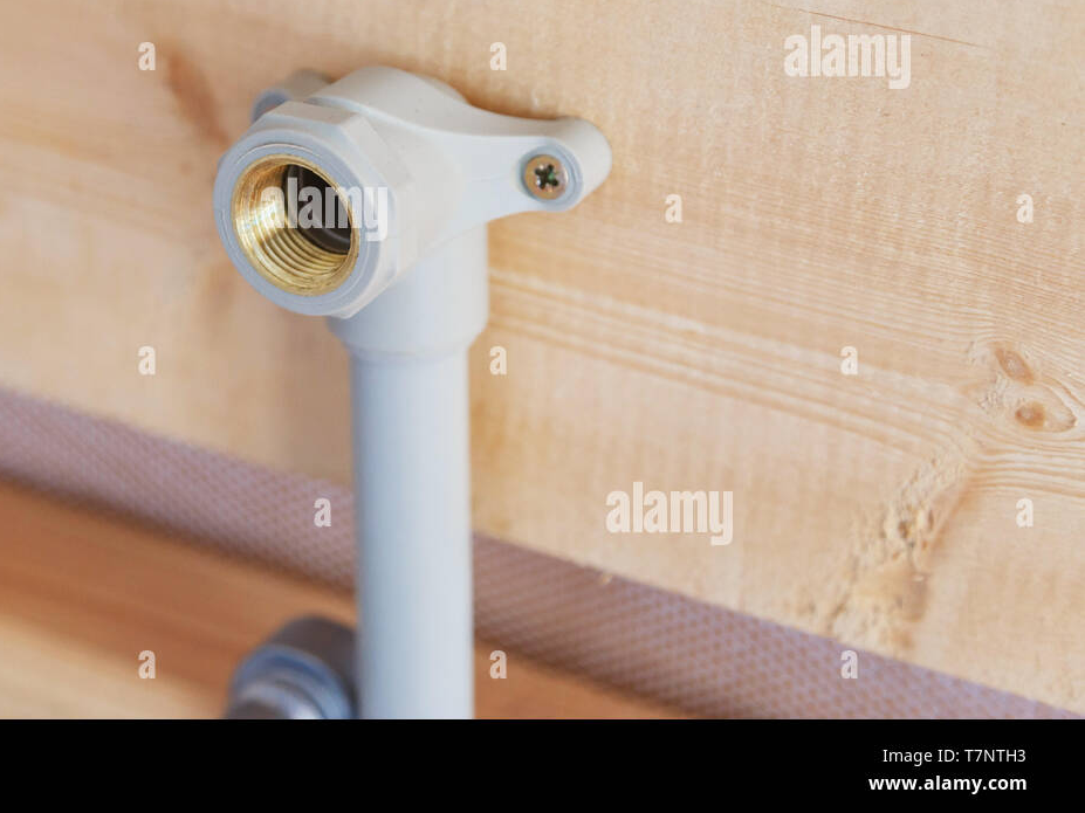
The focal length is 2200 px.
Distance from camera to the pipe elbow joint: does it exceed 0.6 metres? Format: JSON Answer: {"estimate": false}
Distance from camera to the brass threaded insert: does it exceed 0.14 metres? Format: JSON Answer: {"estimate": true}
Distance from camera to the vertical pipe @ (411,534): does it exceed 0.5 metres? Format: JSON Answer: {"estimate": false}
